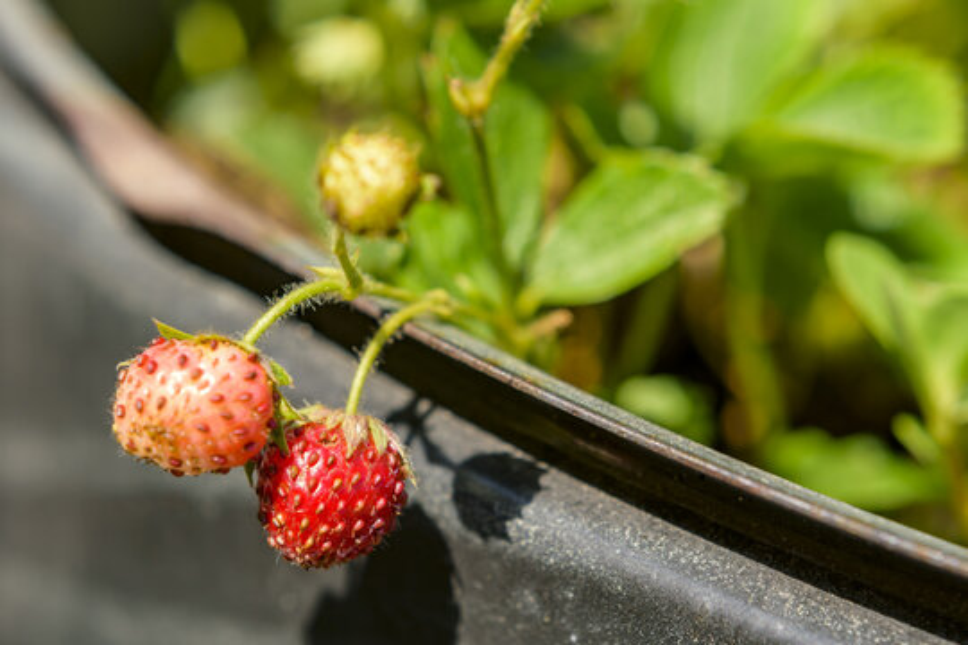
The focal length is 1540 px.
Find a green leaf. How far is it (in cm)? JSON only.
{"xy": [501, 142], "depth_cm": 16.3}
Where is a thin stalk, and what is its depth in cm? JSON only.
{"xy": [493, 217], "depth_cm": 14.8}
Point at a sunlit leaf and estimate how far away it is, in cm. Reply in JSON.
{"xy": [628, 226], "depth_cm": 15.7}
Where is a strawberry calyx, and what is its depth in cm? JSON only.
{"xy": [361, 432], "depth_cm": 12.7}
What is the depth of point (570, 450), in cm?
12.6
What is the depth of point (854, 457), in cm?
17.4
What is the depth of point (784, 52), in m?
0.173
